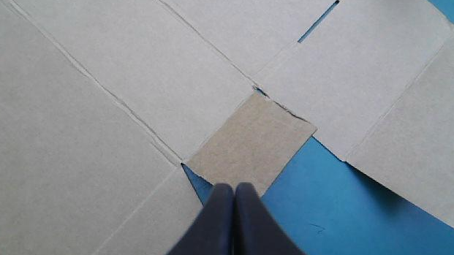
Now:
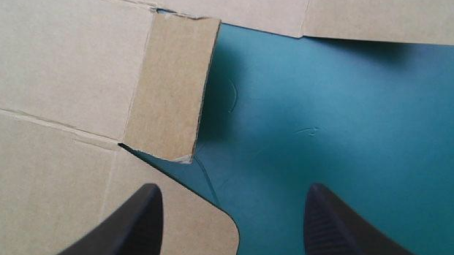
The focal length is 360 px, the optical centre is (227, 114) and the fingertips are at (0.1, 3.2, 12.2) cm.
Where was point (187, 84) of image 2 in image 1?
[271, 154]
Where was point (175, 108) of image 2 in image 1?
[253, 165]
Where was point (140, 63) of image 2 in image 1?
[228, 116]
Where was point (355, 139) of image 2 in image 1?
[346, 250]
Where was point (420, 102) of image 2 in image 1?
[400, 248]
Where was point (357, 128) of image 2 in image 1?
[351, 244]
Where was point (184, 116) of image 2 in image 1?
[260, 174]
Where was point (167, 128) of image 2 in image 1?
[239, 175]
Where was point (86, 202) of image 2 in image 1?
[132, 193]
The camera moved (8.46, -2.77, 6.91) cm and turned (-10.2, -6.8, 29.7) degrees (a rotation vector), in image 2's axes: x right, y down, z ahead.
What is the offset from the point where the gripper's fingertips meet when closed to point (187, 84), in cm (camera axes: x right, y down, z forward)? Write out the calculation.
In image 1: (271, 154)
Lens distortion: small
With the camera's turn undone = (271, 154) rotated by (10.2, 6.8, -29.7) degrees = (312, 54)
Parallax in x = 312 − 187 = 125 px
Pixels from centre = 312 − 227 = 85 px
Depth = (focal length × move right − pixels from centre × move ahead) ÷ parallax = (360 × 8.46 − 85 × 6.91) ÷ 125 = (3045.6 − 587.35) ÷ 125 = 2458.25 ÷ 125 = 19.7 cm
Right of the camera = (x − centre x) × depth ÷ focal length = (187 − 227) × 19.7 ÷ 360 = -2.2 cm
Down from the camera = (y − centre y) × depth ÷ focal length = (84 − 114) × 19.7 ÷ 360 = -1.6 cm
Offset = (right, down, depth) − fingertips = (-2.2, -1.6, 19.7) − (0.1, 3.2, 12.2) = (-2.3, -4.8, 7.5) cm
Would the fingertips close on that exact spot? no
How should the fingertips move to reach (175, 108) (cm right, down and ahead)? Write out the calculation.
In image 1: (253, 165)
Lens distortion: small
With the camera's turn undone = (253, 165) rotated by (10.2, 6.8, -29.7) degrees = (300, 73)
Parallax in x = 300 − 175 = 125 px
Pixels from centre = 300 − 227 = 73 px
Depth = (focal length × move right − pixels from centre × move ahead) ÷ parallax = (360 × 8.46 − 73 × 6.91) ÷ 125 = (3045.6 − 504.43) ÷ 125 = 2541.17 ÷ 125 = 20.3 cm
Right of the camera = (x − centre x) × depth ÷ focal length = (175 − 227) × 20.3 ÷ 360 = -2.9 cm
Down from the camera = (y − centre y) × depth ÷ focal length = (108 − 114) × 20.3 ÷ 360 = -0.3 cm
Offset = (right, down, depth) − fingertips = (-2.9, -0.3, 20.3) − (0.1, 3.2, 12.2) = (-3.0, -3.5, 8.1) cm
Would the fingertips close on that exact spot? no
